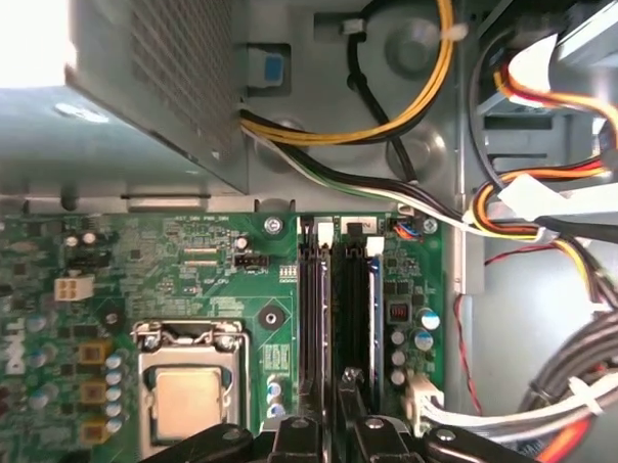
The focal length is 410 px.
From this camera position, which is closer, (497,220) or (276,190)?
(497,220)

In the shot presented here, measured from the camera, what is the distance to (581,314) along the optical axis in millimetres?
207

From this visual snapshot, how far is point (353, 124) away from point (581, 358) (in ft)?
0.444

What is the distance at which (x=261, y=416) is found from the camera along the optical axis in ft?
0.615

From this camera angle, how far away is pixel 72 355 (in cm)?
18.7

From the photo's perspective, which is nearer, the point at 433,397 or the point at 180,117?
the point at 180,117

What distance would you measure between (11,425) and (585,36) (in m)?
0.277

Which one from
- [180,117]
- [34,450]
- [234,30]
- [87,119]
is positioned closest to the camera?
[87,119]

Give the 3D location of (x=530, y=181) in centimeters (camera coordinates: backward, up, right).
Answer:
(-11.4, 1.4, 6.2)

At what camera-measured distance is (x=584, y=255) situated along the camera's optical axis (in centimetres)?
16.1

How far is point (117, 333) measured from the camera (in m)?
0.187

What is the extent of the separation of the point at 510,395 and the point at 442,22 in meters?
0.178

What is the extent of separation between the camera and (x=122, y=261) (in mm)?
189

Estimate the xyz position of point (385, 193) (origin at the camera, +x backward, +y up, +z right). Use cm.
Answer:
(-18.7, 1.7, 3.5)

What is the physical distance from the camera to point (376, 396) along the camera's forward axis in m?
0.163

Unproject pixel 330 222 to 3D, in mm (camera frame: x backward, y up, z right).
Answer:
(-177, 4, 9)

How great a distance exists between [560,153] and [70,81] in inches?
8.27

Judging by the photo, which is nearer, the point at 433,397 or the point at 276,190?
the point at 433,397

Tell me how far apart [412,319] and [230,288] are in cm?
8.5

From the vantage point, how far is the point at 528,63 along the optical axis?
13.5 centimetres

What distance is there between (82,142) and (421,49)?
173 mm

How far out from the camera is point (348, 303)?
173mm

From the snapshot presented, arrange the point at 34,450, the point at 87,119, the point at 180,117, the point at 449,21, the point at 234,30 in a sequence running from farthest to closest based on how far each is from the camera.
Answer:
the point at 34,450, the point at 234,30, the point at 449,21, the point at 180,117, the point at 87,119
